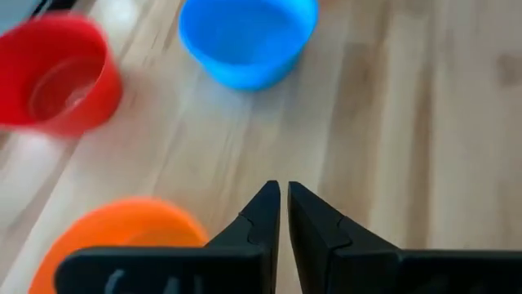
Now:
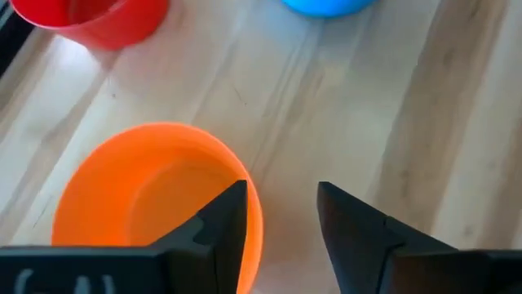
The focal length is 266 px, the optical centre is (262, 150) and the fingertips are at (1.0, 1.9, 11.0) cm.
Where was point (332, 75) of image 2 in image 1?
[267, 134]
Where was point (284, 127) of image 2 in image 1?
[233, 185]
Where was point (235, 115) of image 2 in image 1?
[189, 182]
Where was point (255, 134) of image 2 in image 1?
[209, 195]
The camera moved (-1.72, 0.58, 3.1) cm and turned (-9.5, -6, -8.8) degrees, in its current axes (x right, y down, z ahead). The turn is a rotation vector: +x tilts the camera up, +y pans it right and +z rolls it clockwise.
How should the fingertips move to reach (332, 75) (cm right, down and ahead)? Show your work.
In image 1: (267, 134)
Lens distortion: small
Without the rotation = (267, 134) rotated by (9.5, 6, 8.8) degrees = (301, 92)
Disparity in x = 301 - 332 = -31 px
Pixels from centre = 301 - 262 = 39 px
Depth = (focal length × move right - pixels from centre × move ahead) / disparity = (266 × (-1.72) - 39 × 3.1) / (-31) = (-457.52 - 120.9) / (-31) = -578.42 / (-31) = 18.7 cm
Right of the camera = (x - centre x) × depth / focal length = (332 - 262) × 18.7 / 266 = 4.9 cm
Down from the camera = (y - centre y) × depth / focal length = (75 - 150) × 18.7 / 266 = -5.3 cm
From the fingertips = (right, down, depth) - fingertips = (4.9, -5.3, 18.7) - (1.0, 1.9, 11.0) = (3.9, -7.2, 7.7) cm
Would closing now pinch that exact spot? no
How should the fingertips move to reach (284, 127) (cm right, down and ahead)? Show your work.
In image 1: (233, 185)
Lens distortion: small
Without the rotation = (233, 185) rotated by (9.5, 6, 8.8) degrees = (259, 138)
Disparity in x = 259 - 284 = -25 px
Pixels from centre = 259 - 262 = -3 px
Depth = (focal length × move right - pixels from centre × move ahead) / disparity = (266 × (-1.72) - (-3) × 3.1) / (-25) = (-457.52 - (-9.3)) / (-25) = -448.22 / (-25) = 17.9 cm
Right of the camera = (x - centre x) × depth / focal length = (284 - 262) × 17.9 / 266 = 1.5 cm
Down from the camera = (y - centre y) × depth / focal length = (127 - 150) × 17.9 / 266 = -1.5 cm
From the fingertips = (right, down, depth) - fingertips = (1.5, -1.5, 17.9) - (1.0, 1.9, 11.0) = (0.5, -3.4, 6.9) cm
Would closing now pinch that exact spot? no
